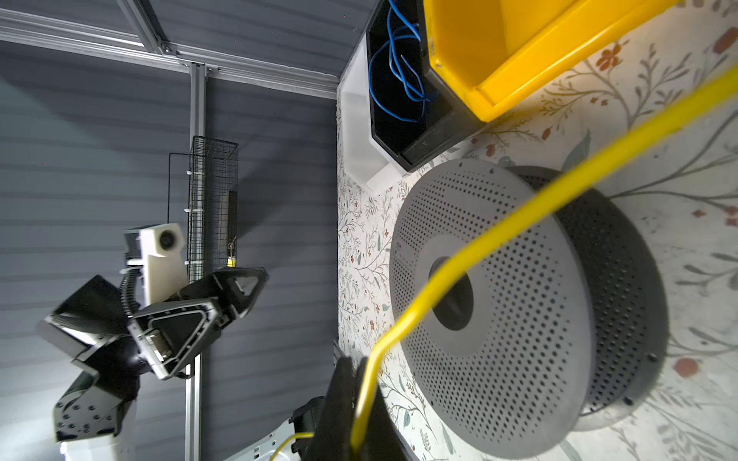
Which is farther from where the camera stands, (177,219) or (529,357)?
(177,219)

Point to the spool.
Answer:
(499, 299)

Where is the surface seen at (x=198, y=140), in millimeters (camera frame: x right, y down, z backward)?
(-402, -203, -663)

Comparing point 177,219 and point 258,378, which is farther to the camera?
point 258,378

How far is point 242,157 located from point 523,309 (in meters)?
0.74

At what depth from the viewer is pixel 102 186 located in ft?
2.01

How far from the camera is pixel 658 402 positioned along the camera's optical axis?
5.62 inches

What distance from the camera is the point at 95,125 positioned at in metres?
0.61

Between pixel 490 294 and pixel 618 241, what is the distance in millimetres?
80

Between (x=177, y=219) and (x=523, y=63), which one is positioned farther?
(x=177, y=219)

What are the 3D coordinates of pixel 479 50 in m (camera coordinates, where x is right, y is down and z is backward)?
(0.103, -0.137, -0.216)

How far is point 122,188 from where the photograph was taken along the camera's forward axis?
0.62 meters

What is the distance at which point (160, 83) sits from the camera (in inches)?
25.99

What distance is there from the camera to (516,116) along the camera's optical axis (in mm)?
225

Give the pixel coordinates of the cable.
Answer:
(519,223)

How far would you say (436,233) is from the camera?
22.1cm

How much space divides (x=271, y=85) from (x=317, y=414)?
2.543 feet

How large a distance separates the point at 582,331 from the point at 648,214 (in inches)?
3.34

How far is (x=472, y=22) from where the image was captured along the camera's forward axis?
0.22 metres
